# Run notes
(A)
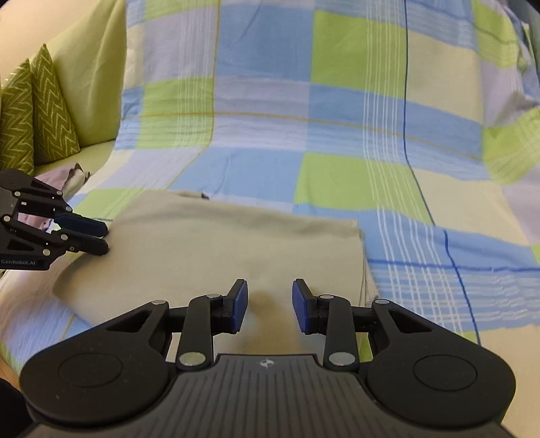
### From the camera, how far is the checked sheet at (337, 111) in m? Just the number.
0.407

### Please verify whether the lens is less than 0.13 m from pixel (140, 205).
no

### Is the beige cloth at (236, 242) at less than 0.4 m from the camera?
yes

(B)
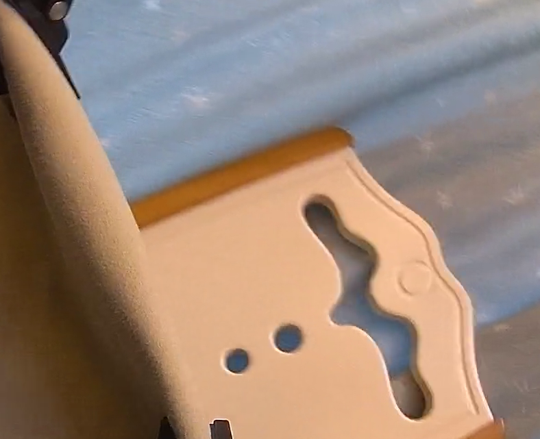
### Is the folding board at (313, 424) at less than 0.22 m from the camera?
no

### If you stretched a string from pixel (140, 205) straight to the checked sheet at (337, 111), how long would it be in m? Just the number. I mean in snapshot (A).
0.356

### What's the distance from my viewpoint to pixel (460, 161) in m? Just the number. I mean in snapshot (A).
0.355

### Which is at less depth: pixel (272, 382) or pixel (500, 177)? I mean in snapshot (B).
pixel (272, 382)

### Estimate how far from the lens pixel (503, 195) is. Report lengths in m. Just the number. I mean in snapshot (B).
0.488

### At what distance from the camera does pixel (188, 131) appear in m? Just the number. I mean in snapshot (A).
0.456

